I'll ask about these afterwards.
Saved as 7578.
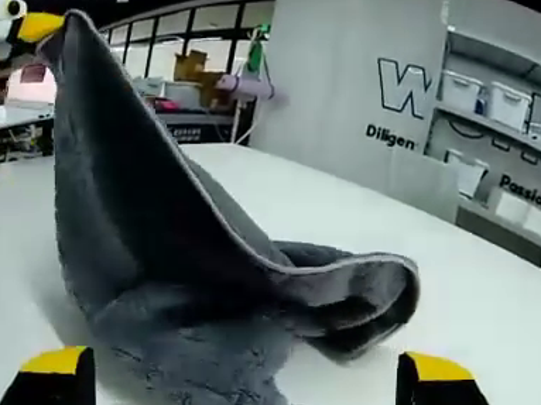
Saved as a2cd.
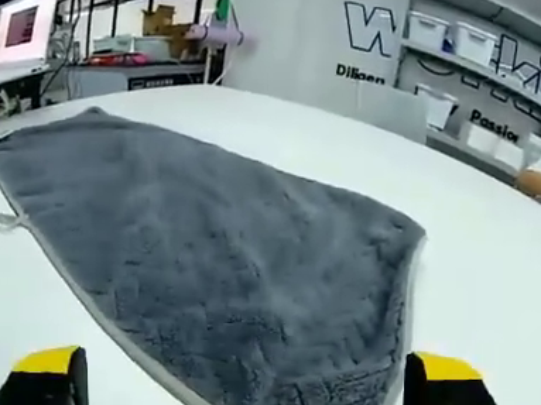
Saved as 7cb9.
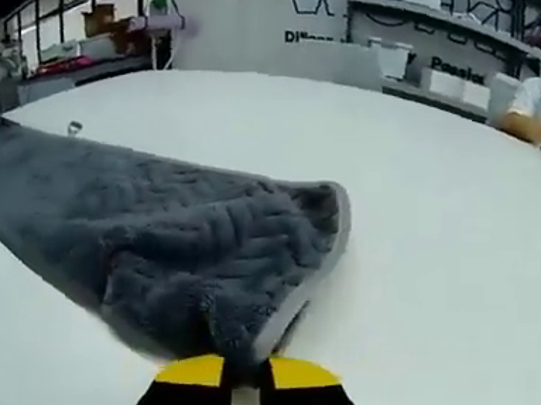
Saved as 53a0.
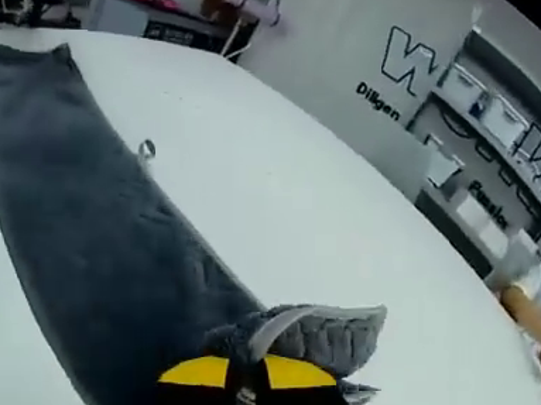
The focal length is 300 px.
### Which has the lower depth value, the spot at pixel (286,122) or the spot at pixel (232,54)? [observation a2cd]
Between the spot at pixel (286,122) and the spot at pixel (232,54), the one more in the foreground is the spot at pixel (286,122).

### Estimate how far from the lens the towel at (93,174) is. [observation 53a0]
From where the picture was taken, the towel at (93,174) is about 26.0 centimetres away.

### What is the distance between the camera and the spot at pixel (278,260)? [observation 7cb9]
The spot at pixel (278,260) sits 15.0 centimetres from the camera.

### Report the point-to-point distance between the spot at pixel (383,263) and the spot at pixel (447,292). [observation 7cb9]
Taking depth into account, the spot at pixel (383,263) and the spot at pixel (447,292) are 5.0 centimetres apart.

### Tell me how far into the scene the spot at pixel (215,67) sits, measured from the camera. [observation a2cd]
The spot at pixel (215,67) is at a depth of 272.0 centimetres.

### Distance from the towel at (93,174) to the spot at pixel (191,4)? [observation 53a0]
From the spot at pixel (191,4) to the towel at (93,174) it is 269.3 centimetres.

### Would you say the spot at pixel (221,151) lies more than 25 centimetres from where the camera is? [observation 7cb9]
Yes.

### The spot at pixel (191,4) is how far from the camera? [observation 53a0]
The spot at pixel (191,4) lies at roughly 220.8 centimetres from the camera.

